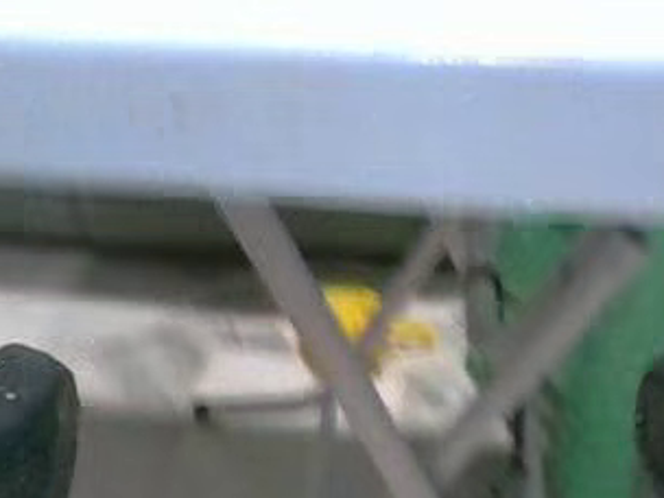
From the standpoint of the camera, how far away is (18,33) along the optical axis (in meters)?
0.23

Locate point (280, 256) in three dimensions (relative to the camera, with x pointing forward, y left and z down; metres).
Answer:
(0.440, 0.025, 0.004)

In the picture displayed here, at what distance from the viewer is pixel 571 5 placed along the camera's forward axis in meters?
0.23

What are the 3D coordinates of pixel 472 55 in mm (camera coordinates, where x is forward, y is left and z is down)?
(212, -33, -44)

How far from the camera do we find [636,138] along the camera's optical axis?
21.5 centimetres

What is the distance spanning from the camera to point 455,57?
213mm

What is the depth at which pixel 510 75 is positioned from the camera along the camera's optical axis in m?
0.21

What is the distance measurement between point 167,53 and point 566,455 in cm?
85.7

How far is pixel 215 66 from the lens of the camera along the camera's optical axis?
0.23 meters

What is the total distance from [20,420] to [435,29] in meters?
0.16

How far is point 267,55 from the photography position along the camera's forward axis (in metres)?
0.22

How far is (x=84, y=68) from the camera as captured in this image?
0.757 ft

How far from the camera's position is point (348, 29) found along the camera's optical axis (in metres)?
0.22

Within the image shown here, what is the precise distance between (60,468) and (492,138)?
155 millimetres

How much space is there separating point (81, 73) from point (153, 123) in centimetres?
2.2

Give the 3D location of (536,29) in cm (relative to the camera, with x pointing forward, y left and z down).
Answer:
(21.5, -4.8, -5.1)

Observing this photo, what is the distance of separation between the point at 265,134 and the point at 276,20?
28 mm
